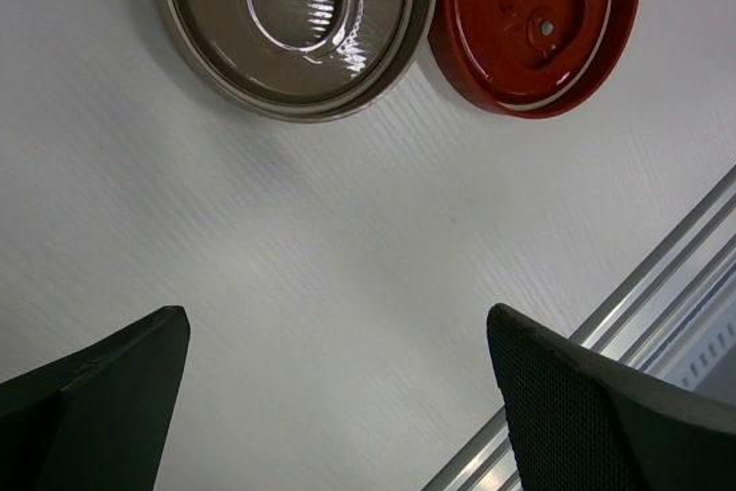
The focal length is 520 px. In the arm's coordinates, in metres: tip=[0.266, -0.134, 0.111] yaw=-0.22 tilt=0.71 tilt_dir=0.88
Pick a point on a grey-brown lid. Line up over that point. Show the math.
Grey-brown lid: pixel (294, 11)
Spot straight below the gripper: (255, 243)
Gap right in the image ≈ 0.019 m
Gap up in the image ≈ 0.099 m
Image right, in the arm's axes = (cos(yaw), sin(yaw)) = (cos(-0.22), sin(-0.22)) = (0.976, -0.218)
Image up, in the arm's axes = (-sin(yaw), cos(yaw)) = (0.218, 0.976)
Move = gap right × image right + gap up × image up = 0.019 × (0.976, -0.218) + 0.099 × (0.218, 0.976) = (0.040, 0.092) m
Target = tip + move = (0.266, -0.134) + (0.040, 0.092) = (0.306, -0.042) m
Length of the move = √(0.040² + 0.092²) = 0.100 m
Lined up already (within 0.02 m)? 0.100 ≥ 0.02, so no
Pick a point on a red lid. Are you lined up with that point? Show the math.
Red lid: pixel (536, 11)
Spot straight below the gripper: (255, 243)
Gap right in the image ≈ 0.145 m
Gap up in the image ≈ 0.107 m
Image right, in the arm's axes = (cos(yaw), sin(yaw)) = (cos(-0.22), sin(-0.22)) = (0.976, -0.218)
Image up, in the arm's axes = (-sin(yaw), cos(yaw)) = (0.218, 0.976)
Move = gap right × image right + gap up × image up = 0.145 × (0.976, -0.218) + 0.107 × (0.218, 0.976) = (0.165, 0.073) m
Target = tip + move = (0.266, -0.134) + (0.165, 0.073) = (0.431, -0.061) m
Length of the move = √(0.165² + 0.073²) = 0.180 m
Lined up (within 0.02 m)? 0.180 ≥ 0.02, so no
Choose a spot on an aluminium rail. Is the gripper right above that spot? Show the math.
Aluminium rail: pixel (643, 278)
Spot straight below the gripper: (255, 243)
Gap right in the image ≈ 0.269 m
Gap up in the image ≈ -0.050 m
Image right, in the arm's axes = (cos(yaw), sin(yaw)) = (cos(-0.22), sin(-0.22)) = (0.976, -0.218)
Image up, in the arm's axes = (-sin(yaw), cos(yaw)) = (0.218, 0.976)
Move = gap right × image right + gap up × image up = 0.269 × (0.976, -0.218) + (-0.050) × (0.218, 0.976) = (0.252, -0.107) m
Target = tip + move = (0.266, -0.134) + (0.252, -0.107) = (0.518, -0.241) m
Length of the move = √(0.252² + (-0.107)²) = 0.274 m
Lined up (within 0.02 m)? 0.274 ≥ 0.02, so no
